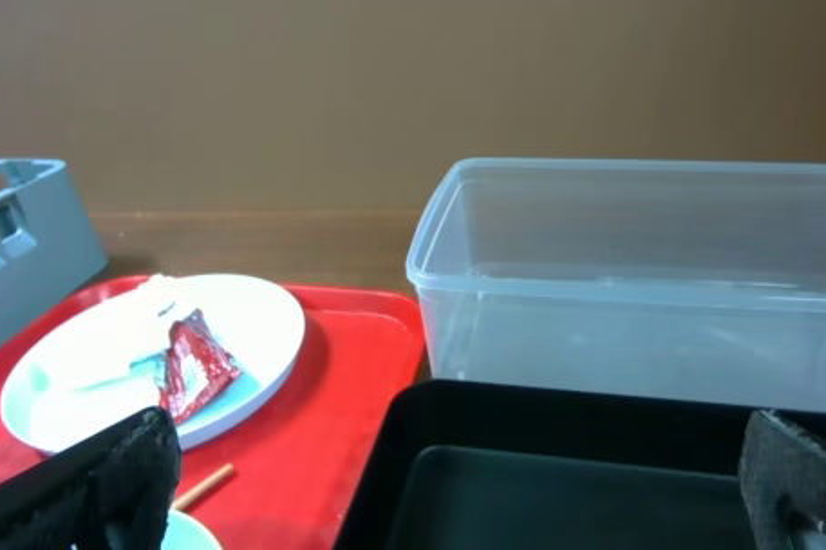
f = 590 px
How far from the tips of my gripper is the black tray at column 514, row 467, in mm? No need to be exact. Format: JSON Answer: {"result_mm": 243}
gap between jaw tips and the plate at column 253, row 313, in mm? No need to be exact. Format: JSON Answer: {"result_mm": 379}
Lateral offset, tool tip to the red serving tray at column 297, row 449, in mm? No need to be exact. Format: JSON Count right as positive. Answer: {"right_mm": -93}
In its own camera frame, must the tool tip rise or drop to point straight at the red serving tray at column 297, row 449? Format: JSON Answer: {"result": "down"}
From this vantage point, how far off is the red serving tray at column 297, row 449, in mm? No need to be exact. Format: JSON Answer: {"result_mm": 332}
